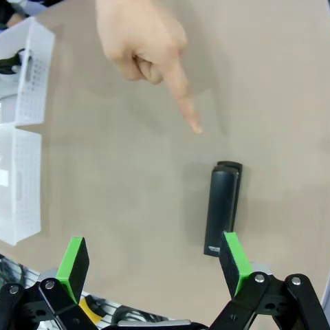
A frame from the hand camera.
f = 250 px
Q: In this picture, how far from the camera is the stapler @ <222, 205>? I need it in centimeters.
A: 27.5 cm.
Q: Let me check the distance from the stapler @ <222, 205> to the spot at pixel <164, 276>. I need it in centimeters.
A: 15.7 cm.
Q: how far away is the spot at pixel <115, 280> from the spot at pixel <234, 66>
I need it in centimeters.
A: 38.0 cm.
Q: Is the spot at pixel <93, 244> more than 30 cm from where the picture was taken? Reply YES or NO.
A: YES.
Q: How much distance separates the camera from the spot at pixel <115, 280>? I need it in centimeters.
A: 38.3 cm.
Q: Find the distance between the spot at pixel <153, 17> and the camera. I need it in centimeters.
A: 20.6 cm.
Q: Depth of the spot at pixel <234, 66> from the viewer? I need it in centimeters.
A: 31.6 cm.
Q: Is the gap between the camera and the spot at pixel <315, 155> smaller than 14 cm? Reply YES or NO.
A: NO.
